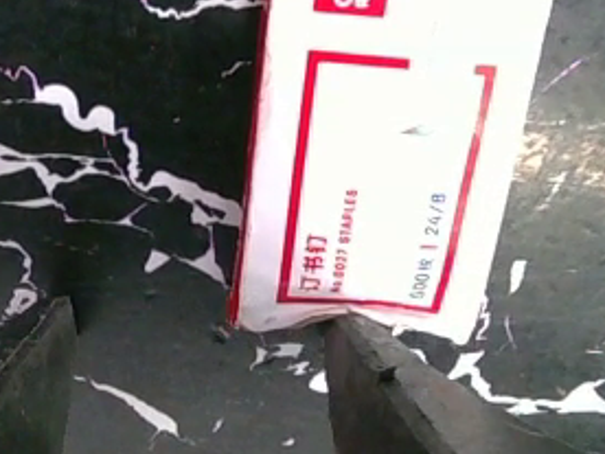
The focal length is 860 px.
Find the depth of the spot at pixel (73, 229). I need it in cm.
=> About 14.2 cm
the depth at the spot at pixel (597, 286), in cm?
=> About 15.4 cm
is the spot at pixel (163, 16) nearer to camera compared to the spot at pixel (132, 286)
Return a boolean.
=> True
Pick the nearer of the spot at pixel (36, 80) and the spot at pixel (90, 378).
=> The spot at pixel (36, 80)
Tell me the distance from the camera to the spot at pixel (349, 292). I need it in cm.
=> About 14.0 cm
Estimate how far the spot at pixel (73, 229) lies from the spot at pixel (349, 292) in the physical scene. I need it in cm.
=> About 4.7 cm
